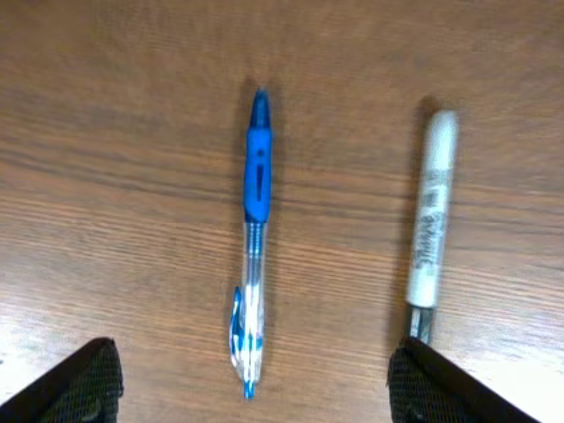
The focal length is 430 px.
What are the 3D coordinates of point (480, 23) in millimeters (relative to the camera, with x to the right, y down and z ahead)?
(84, -80, 186)

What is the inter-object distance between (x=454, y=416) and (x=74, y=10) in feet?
0.661

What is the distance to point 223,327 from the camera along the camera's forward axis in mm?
209

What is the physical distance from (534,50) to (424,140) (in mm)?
59

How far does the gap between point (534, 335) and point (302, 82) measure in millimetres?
164

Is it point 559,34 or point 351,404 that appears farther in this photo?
point 351,404

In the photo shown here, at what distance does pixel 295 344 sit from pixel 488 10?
173 millimetres

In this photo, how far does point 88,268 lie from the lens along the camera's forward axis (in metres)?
0.203

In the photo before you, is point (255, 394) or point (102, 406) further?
point (255, 394)

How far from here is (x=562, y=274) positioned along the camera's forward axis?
20.7 centimetres

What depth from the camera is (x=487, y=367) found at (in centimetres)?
21.5

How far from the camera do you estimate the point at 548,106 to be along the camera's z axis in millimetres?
193

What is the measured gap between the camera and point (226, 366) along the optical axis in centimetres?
21.3

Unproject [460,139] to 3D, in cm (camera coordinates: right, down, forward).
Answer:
(7.9, -3.2, 19.5)

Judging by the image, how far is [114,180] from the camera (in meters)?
0.195

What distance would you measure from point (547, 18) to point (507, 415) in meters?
0.185

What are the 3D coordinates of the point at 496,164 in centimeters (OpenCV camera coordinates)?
(9.6, -2.1, 19.7)

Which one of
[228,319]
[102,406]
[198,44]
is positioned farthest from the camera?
[228,319]

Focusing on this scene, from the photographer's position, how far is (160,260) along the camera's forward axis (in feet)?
0.665

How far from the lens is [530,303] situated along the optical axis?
0.210 meters

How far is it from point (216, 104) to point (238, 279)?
81mm

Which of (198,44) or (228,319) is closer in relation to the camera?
(198,44)

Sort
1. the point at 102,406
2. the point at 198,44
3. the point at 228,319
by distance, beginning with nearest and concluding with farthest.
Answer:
the point at 102,406 → the point at 198,44 → the point at 228,319
